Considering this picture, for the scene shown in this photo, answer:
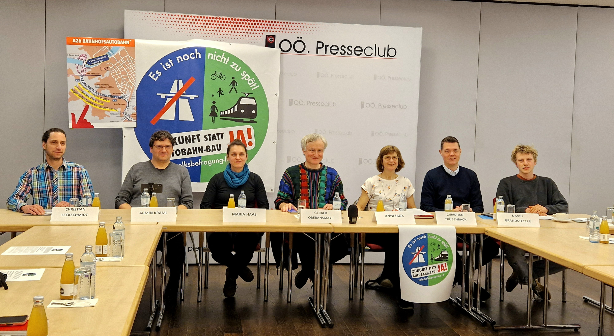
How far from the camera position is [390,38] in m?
4.88

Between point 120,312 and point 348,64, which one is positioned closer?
point 120,312

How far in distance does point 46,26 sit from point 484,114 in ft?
14.8

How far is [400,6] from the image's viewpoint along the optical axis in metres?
5.06

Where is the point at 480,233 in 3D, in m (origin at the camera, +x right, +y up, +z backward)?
(1.16, -0.44, -3.22)

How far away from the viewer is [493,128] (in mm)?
5277

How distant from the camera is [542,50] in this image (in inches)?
208

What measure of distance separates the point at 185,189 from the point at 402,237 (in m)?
1.82

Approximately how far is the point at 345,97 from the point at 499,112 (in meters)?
1.75

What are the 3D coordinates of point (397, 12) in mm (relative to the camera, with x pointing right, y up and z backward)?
(948, 1626, -5062)

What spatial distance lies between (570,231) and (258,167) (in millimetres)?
2761

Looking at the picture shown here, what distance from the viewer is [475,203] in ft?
13.6

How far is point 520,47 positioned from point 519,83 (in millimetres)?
388

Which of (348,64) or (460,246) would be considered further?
(348,64)

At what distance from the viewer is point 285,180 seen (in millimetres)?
3822

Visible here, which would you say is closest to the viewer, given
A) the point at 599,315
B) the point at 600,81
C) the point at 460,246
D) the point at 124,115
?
the point at 599,315

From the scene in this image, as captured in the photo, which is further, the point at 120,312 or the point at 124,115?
the point at 124,115

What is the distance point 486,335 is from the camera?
10.0ft

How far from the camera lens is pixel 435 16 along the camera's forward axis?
5.12 metres

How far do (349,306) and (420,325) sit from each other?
1.89 feet

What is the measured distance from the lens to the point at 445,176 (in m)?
4.12

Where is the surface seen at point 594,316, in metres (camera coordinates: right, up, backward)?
(2.08, -1.08, -3.50)

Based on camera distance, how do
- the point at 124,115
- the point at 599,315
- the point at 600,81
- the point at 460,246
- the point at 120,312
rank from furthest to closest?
the point at 600,81 → the point at 124,115 → the point at 460,246 → the point at 599,315 → the point at 120,312
